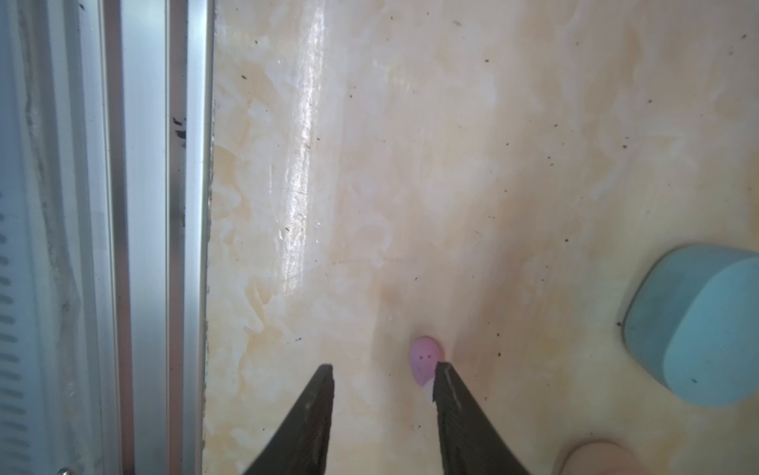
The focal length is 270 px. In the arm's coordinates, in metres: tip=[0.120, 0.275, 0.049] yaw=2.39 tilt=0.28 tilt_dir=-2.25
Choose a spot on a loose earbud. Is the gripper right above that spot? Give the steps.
Loose earbud: pixel (424, 357)
Going straight down, the gripper lands at: (384, 322)
Offset right in the image ~ 0.019 m
Offset up in the image ~ -0.013 m
Image right, in the arm's axes = (cos(yaw), sin(yaw)) = (cos(2.39), sin(2.39)) = (-0.731, 0.683)
Image up, in the arm's axes = (-sin(yaw), cos(yaw)) = (-0.683, -0.731)
Move = offset right * image right + offset up * image up = 0.019 * (-0.731, 0.683) + (-0.013) * (-0.683, -0.731) = (-0.005, 0.022) m
New position = tip + move = (0.120, 0.275) + (-0.005, 0.022) = (0.115, 0.297) m
Distance to move = sqrt((-0.005)**2 + 0.022**2) = 0.023 m
Lined up (within 0.02 m)? 0.023 >= 0.02, so no
